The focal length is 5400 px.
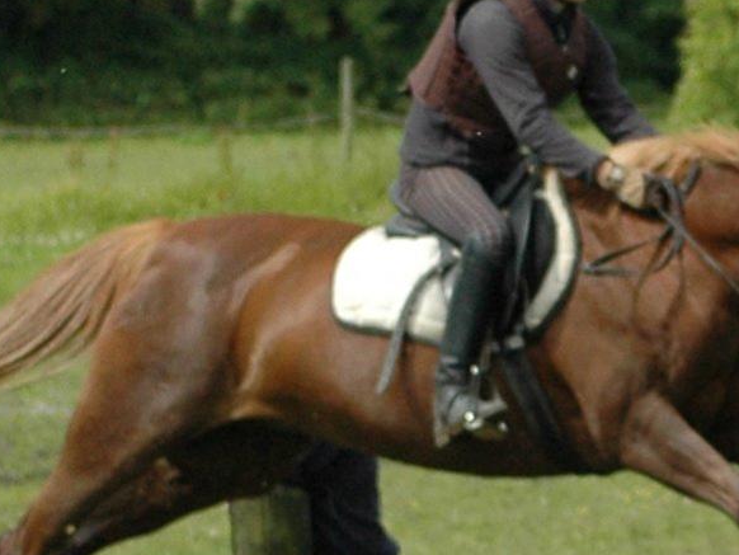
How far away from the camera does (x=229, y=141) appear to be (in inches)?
1970

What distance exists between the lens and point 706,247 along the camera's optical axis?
1631 cm

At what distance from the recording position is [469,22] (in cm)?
1642

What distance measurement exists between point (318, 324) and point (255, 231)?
86 centimetres

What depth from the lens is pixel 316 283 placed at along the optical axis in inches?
682

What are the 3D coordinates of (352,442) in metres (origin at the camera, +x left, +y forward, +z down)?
(0.05, 17.17, 0.53)

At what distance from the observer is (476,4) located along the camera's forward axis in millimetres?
16432

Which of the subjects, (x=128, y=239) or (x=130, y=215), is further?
(x=130, y=215)

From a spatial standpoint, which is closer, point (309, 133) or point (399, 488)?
point (399, 488)

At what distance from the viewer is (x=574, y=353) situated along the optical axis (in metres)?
16.3

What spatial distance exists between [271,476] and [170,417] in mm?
672

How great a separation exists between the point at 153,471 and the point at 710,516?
34.0 ft

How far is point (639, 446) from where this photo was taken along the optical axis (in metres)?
15.8

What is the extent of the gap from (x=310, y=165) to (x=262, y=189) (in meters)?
2.66

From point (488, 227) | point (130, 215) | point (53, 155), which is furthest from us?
point (53, 155)

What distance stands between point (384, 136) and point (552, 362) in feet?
119

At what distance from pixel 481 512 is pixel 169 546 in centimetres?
262

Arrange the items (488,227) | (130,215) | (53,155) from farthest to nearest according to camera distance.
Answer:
(53,155), (130,215), (488,227)

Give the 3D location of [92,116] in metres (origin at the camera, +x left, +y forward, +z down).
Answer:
(3.94, 76.83, -2.29)

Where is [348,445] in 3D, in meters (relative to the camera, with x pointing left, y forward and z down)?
(0.07, 17.21, 0.53)

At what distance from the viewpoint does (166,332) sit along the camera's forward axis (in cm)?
1751

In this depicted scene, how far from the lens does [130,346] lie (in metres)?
17.6

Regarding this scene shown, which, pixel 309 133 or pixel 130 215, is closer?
pixel 130 215
